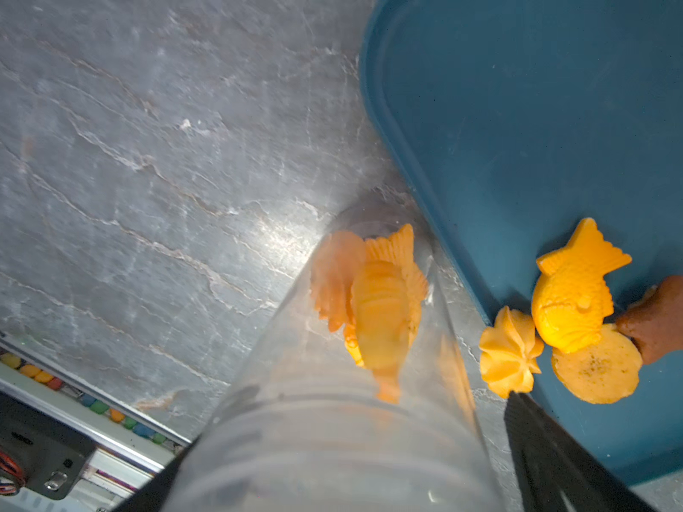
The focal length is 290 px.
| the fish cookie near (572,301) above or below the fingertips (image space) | above |
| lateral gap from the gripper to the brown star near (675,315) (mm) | right by 143 |
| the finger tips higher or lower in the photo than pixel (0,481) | higher |
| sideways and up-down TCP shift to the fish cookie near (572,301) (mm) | right by 93, then up by 4 |
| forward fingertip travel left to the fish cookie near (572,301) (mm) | 53 |
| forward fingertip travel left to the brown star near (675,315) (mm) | 51 |
